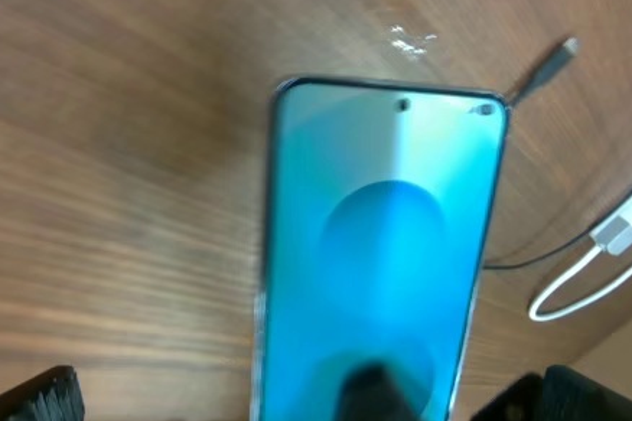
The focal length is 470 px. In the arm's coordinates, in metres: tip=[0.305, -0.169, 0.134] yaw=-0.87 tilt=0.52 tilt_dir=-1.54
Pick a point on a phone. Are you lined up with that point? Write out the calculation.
Phone: pixel (387, 149)
Going straight down, the gripper lands at: (166, 78)
Gap right in the image: about 0.040 m
Gap up in the image: about 0.021 m, after correcting for the viewing angle (in raw pixels, the point is below the landing spot)
Image right, in the arm's axes = (cos(yaw), sin(yaw)) = (cos(-0.87), sin(-0.87)) = (0.645, -0.764)
Image up, in the arm's axes = (-sin(yaw), cos(yaw)) = (0.764, 0.645)
Move = gap right * image right + gap up * image up = 0.040 * (0.645, -0.764) + 0.021 * (0.764, 0.645) = (0.042, -0.017) m
Target = tip + move = (0.305, -0.169) + (0.042, -0.017) = (0.347, -0.186) m
Length of the move = sqrt(0.042^2 + (-0.017)^2) = 0.045 m
Lined up (within 0.02 m)? 0.045 >= 0.02, so no
